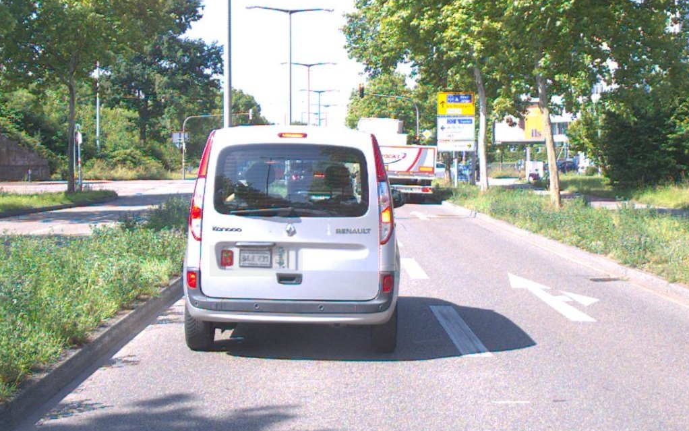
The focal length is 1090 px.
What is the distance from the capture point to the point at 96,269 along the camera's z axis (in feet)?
34.4

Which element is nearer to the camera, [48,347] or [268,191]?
[48,347]

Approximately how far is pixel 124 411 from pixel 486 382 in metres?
2.54

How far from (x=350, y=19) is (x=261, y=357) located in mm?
51356

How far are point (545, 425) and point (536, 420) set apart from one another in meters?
0.08

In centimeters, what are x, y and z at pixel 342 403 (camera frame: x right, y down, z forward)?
(-1, 113, 693)

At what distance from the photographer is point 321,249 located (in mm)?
8064

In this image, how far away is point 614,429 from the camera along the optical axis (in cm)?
657

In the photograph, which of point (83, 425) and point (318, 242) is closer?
point (83, 425)

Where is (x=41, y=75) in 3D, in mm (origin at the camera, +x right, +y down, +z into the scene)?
(-13905, -6129, 49645)

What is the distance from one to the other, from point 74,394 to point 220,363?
1.44 m

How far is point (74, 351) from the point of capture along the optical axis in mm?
7856

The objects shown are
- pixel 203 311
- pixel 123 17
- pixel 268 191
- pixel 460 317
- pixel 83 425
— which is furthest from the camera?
pixel 123 17

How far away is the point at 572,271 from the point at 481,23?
2659 cm

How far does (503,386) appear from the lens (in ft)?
24.8

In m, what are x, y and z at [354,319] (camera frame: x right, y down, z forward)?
(0.07, 0.72, 8.00)

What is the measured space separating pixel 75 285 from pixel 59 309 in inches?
59.5

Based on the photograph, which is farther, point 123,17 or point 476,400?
point 123,17

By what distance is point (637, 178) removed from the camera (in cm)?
4776

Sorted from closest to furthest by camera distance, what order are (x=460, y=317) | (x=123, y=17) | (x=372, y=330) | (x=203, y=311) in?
(x=203, y=311) < (x=372, y=330) < (x=460, y=317) < (x=123, y=17)

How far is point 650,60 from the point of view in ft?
93.0

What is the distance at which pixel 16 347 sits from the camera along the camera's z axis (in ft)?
21.6

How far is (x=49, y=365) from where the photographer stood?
7268 millimetres
